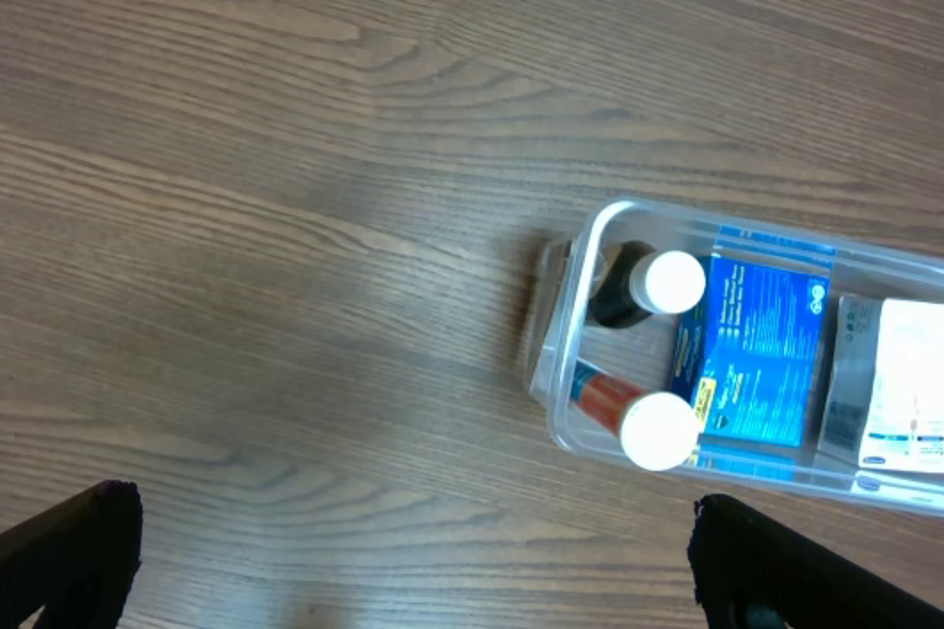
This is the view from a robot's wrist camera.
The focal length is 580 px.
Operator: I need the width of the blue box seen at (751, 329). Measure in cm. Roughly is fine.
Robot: ~8 cm
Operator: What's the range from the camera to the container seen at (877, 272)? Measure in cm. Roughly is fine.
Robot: ~32 cm
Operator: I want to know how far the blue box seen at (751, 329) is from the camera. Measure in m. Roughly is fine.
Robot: ~0.36 m
